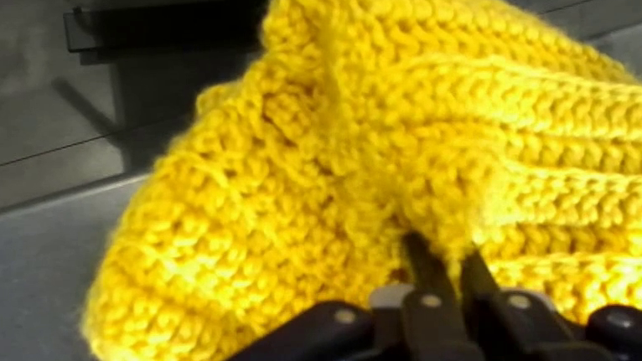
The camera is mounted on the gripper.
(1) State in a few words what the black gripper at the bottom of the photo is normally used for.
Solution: Grasping and holding objects
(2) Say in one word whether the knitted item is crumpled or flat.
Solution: Crumpled
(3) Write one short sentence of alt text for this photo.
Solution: A black gripper reaches into a chunky yellow knitted or crocheted item above a grey surface.
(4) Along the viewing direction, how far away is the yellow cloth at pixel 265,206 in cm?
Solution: 17.1 cm
